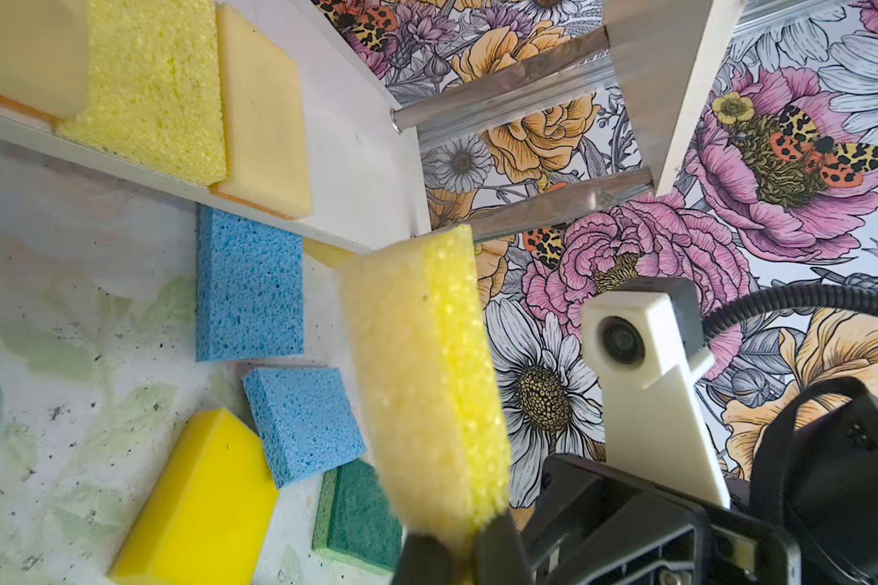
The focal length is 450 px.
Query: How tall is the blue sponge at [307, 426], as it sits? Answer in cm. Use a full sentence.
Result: In this pose, the height of the blue sponge at [307, 426] is 4.2 cm.
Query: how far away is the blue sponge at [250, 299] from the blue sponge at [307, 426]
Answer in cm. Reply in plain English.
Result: Straight-line distance, the blue sponge at [307, 426] to the blue sponge at [250, 299]: 9.9 cm.
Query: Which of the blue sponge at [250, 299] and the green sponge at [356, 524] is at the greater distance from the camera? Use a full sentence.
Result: Measured from the camera, the farther of the blue sponge at [250, 299] and the green sponge at [356, 524] is the green sponge.
